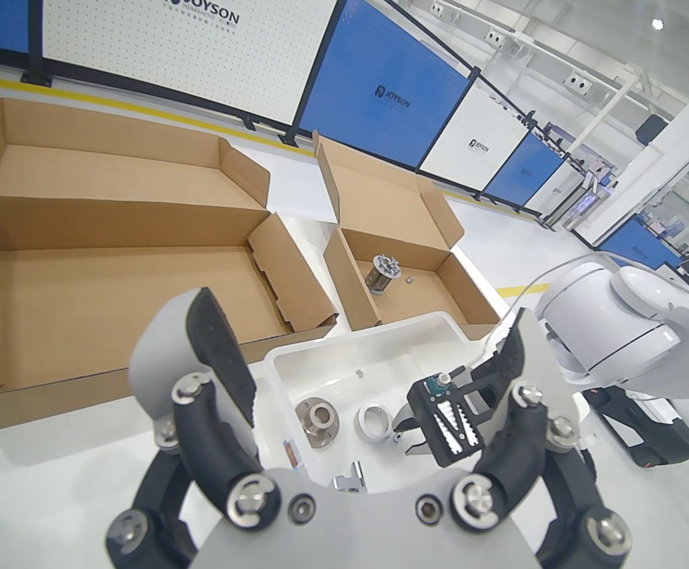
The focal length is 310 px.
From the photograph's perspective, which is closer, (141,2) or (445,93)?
(141,2)

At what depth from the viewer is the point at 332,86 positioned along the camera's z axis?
1739 millimetres

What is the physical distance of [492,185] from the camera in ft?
9.44

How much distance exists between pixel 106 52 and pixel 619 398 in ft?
9.86

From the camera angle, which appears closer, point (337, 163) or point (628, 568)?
point (337, 163)

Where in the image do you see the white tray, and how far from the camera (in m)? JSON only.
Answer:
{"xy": [438, 317], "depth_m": 0.446}

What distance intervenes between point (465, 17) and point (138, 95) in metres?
5.21

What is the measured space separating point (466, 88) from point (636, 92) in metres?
3.45

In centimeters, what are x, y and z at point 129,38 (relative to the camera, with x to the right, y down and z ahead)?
(-93.7, -107.1, 130.5)

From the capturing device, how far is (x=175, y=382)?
0.272 feet

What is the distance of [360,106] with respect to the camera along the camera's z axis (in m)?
1.87

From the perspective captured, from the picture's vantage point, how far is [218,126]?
172.5 centimetres

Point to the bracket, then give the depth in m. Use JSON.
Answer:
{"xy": [355, 481], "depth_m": 0.309}

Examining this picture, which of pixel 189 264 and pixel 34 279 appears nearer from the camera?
pixel 34 279

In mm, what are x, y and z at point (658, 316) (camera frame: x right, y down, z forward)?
(255, 26, 222)

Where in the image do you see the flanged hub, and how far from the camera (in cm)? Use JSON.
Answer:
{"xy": [316, 418], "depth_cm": 35.3}

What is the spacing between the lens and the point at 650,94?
3.39 metres

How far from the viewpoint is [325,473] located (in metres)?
0.32

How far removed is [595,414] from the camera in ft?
5.32

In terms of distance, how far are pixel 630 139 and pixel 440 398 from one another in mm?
5410

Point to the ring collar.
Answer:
(374, 418)
